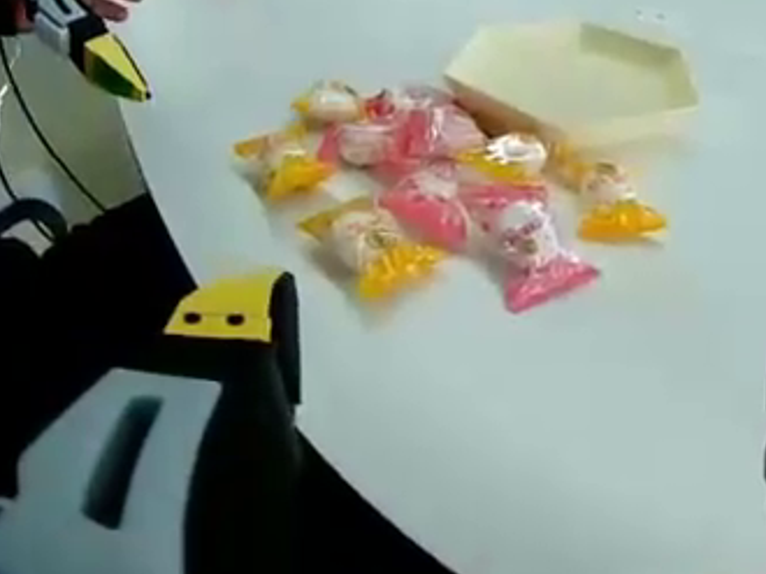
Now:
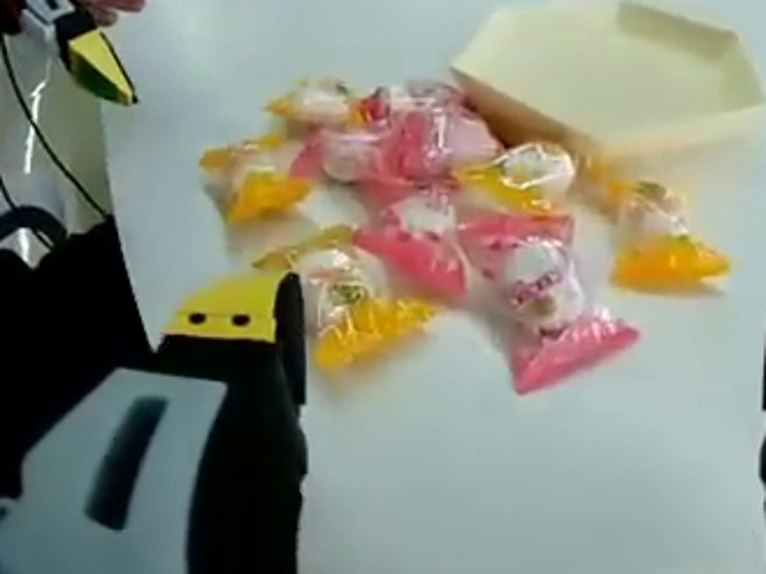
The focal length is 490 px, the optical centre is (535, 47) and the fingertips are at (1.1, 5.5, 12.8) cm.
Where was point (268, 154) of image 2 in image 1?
[297, 142]
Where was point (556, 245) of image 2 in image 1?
[536, 205]
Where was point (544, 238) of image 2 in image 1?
[526, 200]
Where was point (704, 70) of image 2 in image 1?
[650, 78]
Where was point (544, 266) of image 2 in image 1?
[528, 217]
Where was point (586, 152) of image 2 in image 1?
[555, 140]
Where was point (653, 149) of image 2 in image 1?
[608, 138]
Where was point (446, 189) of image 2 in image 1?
[448, 165]
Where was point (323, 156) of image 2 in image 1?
[342, 145]
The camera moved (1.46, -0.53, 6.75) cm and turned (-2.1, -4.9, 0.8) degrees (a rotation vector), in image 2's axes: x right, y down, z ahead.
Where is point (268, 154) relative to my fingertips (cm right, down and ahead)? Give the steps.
In image 1: (297, 142)
Lens distortion: too large to triangulate
Estimated depth ≈ 22.5 cm
Right of the camera ≈ -14.0 cm
Down from the camera ≈ 5.6 cm
From the fingertips = (right, down, depth) − fingertips = (-14.0, 5.6, 22.5) − (1.1, 5.5, 12.8) = (-15.1, 0.1, 9.7) cm
Is that point where the fingertips would close? no
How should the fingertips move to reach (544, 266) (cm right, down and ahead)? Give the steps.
In image 1: (528, 217)
Lens distortion: too large to triangulate
Estimated depth ≈ 17.0 cm
Right of the camera ≈ 0.3 cm
Down from the camera ≈ 8.2 cm
From the fingertips = (right, down, depth) − fingertips = (0.3, 8.2, 17.0) − (1.1, 5.5, 12.8) = (-0.8, 2.7, 4.2) cm
Is that point where the fingertips would close? no
